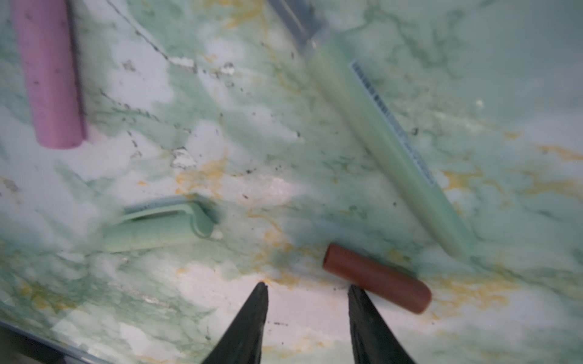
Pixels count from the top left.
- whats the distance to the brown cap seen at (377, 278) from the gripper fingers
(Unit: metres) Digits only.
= 0.034
